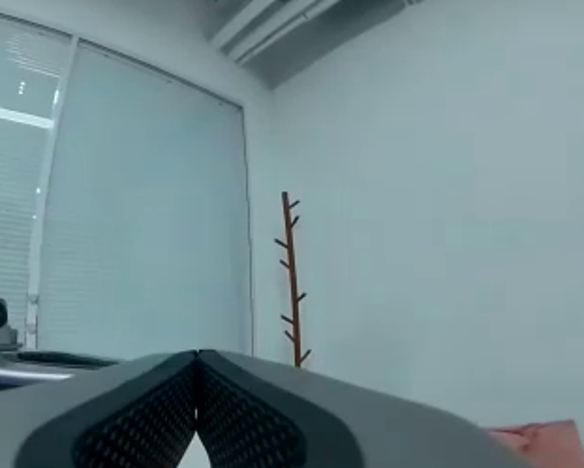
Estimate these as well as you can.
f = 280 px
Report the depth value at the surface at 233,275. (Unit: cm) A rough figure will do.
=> about 140 centimeters
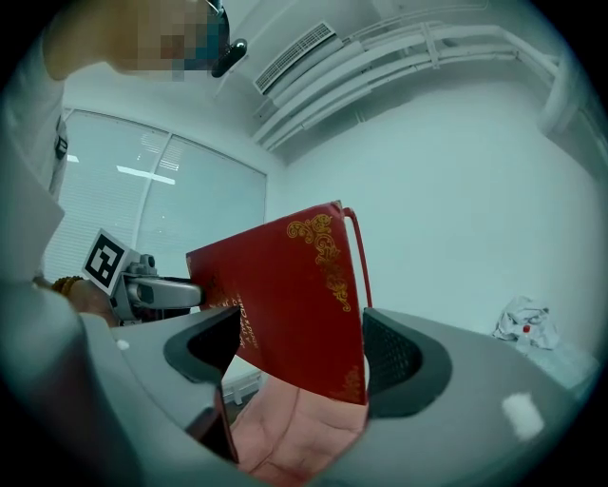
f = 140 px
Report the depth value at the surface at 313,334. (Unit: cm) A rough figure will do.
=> about 8 centimeters
